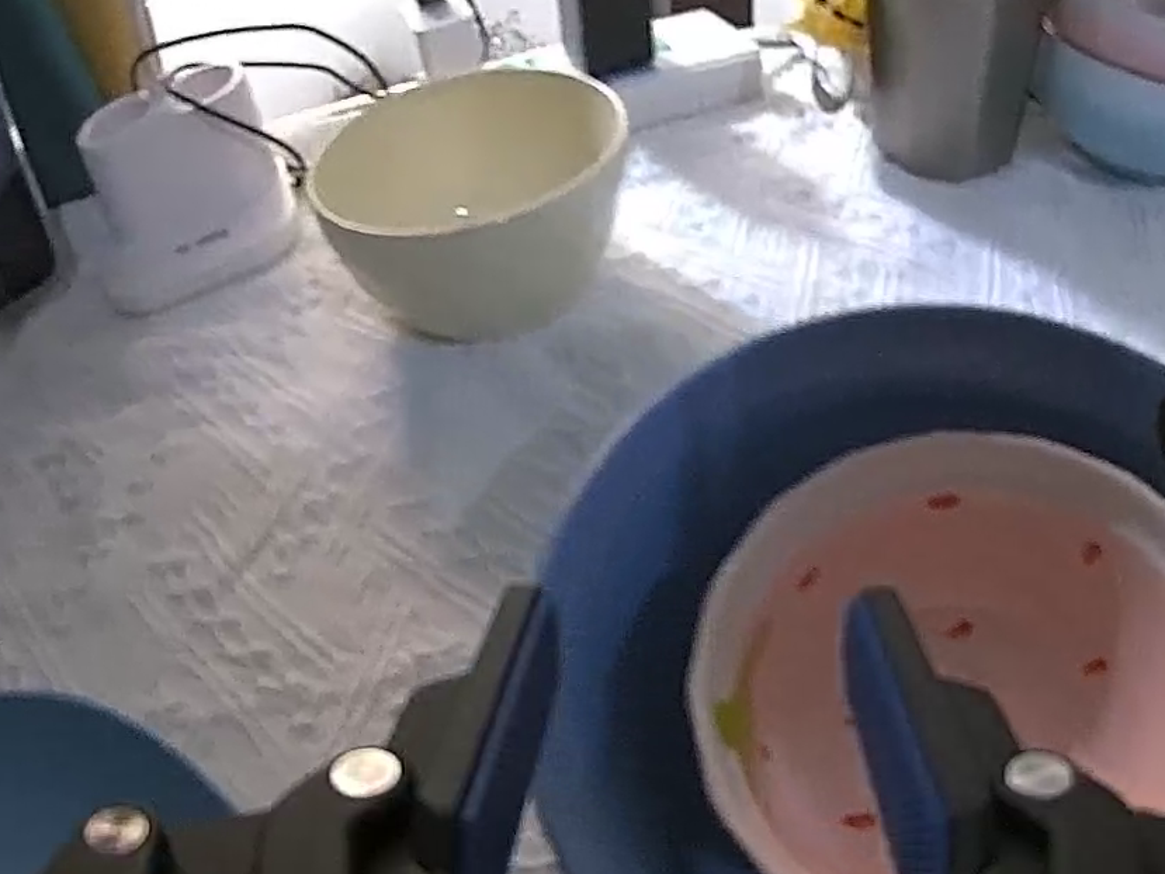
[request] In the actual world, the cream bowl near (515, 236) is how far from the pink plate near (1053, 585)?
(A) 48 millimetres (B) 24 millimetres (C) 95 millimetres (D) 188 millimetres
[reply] D
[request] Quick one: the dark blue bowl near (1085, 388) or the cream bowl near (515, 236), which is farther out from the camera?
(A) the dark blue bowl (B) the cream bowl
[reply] B
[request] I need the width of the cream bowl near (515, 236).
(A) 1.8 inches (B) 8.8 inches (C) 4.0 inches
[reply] C
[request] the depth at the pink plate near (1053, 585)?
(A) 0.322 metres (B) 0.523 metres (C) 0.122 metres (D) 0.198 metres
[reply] D
